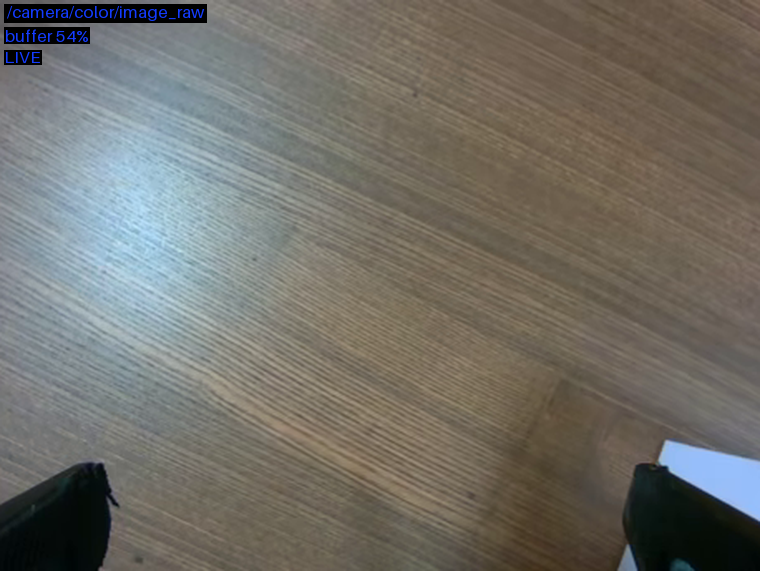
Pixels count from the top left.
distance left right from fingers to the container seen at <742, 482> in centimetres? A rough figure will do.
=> Right 16 centimeters.
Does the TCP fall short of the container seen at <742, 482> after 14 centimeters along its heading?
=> Nope.
